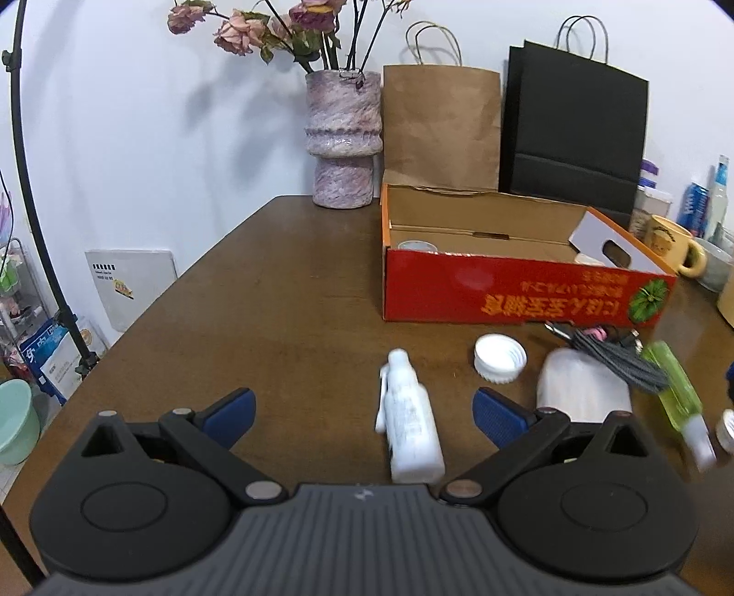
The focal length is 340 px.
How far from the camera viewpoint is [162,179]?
69.7 centimetres

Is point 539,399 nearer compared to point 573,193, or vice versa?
point 539,399

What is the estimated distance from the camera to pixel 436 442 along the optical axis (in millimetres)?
172

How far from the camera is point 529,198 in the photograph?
17.36 inches

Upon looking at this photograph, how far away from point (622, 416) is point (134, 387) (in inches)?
11.84

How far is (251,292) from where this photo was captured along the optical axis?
34.3cm

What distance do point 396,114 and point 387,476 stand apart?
1.815ft

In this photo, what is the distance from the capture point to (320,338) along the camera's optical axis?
0.927ft

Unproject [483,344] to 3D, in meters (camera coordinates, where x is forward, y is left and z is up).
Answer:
(0.251, -0.091, -0.029)

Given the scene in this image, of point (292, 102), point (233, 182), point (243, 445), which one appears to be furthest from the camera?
point (233, 182)

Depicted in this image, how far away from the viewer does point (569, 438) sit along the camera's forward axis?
78 millimetres

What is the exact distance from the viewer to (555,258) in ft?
1.419

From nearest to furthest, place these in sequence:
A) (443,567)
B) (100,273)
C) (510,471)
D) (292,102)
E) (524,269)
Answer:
(443,567)
(510,471)
(524,269)
(292,102)
(100,273)

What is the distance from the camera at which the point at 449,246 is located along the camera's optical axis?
441 millimetres

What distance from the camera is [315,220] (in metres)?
0.524

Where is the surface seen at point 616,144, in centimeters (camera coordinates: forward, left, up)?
(41.5, -42.4, 27.4)

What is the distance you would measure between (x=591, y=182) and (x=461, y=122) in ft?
0.807

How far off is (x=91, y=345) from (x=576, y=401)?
1.448 meters

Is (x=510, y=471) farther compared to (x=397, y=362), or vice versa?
(x=397, y=362)

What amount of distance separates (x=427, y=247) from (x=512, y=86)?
359 mm

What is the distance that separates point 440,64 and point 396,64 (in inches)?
3.46

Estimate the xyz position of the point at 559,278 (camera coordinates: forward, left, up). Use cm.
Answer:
(26.4, -17.0, 2.4)

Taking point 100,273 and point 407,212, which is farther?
point 100,273
